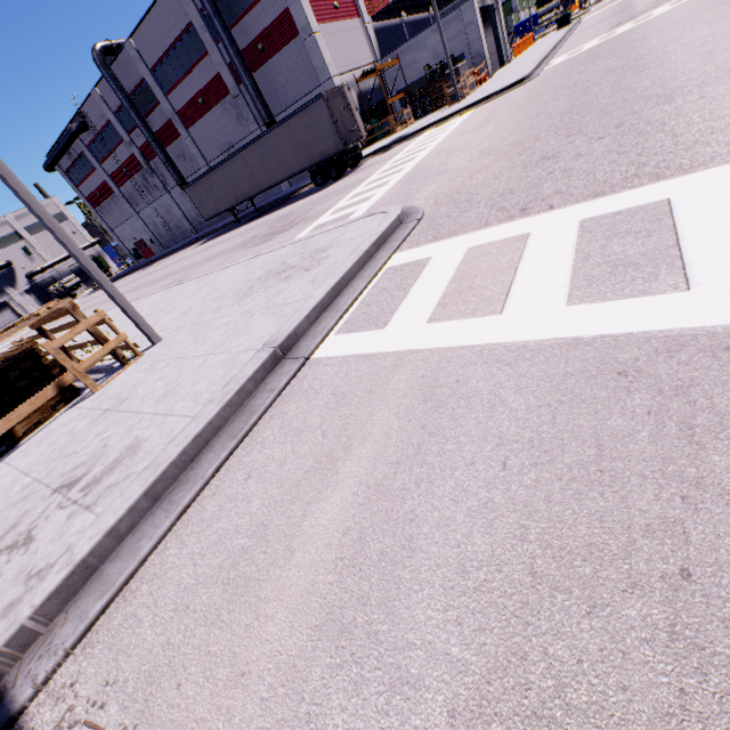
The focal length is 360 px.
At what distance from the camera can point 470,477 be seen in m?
2.36

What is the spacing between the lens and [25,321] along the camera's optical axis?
6711 millimetres

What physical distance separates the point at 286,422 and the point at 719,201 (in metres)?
4.73

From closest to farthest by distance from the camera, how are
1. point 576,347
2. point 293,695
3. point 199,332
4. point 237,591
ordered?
point 293,695 < point 237,591 < point 576,347 < point 199,332

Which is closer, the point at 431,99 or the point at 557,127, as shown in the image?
the point at 557,127

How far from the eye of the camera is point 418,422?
2951 mm

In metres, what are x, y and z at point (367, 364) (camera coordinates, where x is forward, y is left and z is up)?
(3.98, -0.03, 0.01)

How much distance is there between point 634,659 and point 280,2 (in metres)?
34.1

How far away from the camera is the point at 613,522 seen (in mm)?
1810

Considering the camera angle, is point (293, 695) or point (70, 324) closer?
point (293, 695)

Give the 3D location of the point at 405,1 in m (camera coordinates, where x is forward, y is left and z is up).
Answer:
(30.59, -3.39, 30.45)

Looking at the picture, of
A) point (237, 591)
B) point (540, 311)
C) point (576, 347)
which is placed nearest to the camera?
point (237, 591)

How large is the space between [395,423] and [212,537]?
68.7 inches

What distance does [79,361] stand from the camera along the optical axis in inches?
367

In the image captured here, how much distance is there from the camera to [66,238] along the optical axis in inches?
265

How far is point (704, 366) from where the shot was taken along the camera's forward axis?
224cm

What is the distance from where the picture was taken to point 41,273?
6256cm

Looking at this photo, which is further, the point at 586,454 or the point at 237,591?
the point at 237,591

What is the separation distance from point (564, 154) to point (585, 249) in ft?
13.2

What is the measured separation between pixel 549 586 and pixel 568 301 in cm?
247

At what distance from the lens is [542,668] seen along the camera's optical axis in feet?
4.97

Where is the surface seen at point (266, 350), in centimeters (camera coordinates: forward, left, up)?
(479, 129, 19)

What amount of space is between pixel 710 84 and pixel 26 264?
8530 centimetres
